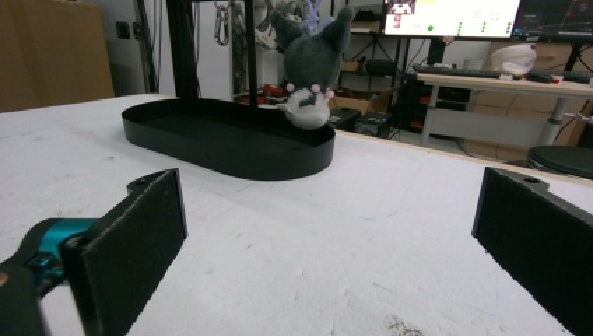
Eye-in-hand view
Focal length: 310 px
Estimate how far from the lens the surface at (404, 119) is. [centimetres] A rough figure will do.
Around 268 cm.

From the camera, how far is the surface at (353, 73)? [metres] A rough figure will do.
Close to 2.91 m.

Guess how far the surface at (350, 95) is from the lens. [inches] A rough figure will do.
109 in.

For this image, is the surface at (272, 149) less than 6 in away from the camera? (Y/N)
N

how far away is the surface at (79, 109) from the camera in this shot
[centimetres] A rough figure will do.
Its depth is about 52 cm.

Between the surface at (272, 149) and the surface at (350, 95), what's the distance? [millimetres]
The distance is about 2526 mm.

